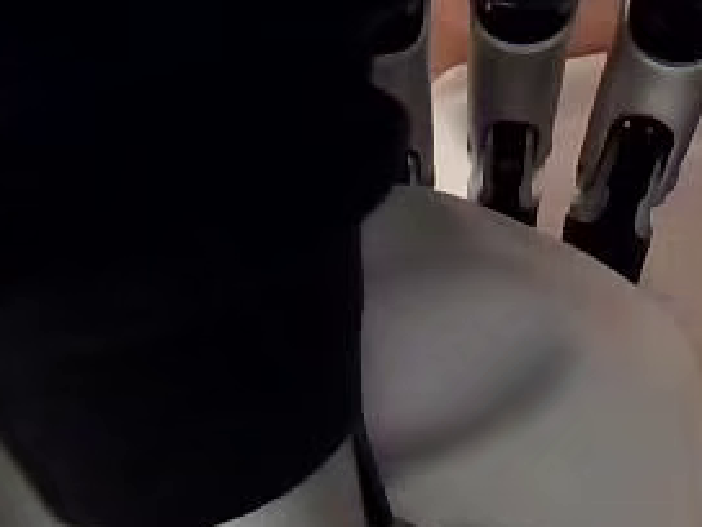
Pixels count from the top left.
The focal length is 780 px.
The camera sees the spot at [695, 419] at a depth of 11.5 cm.
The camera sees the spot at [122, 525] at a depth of 7.7 cm.
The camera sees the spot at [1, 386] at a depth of 6.5 cm.
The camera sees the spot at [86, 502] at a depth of 7.4 cm.
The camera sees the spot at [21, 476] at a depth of 7.7 cm.
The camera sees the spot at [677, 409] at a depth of 11.0 cm.
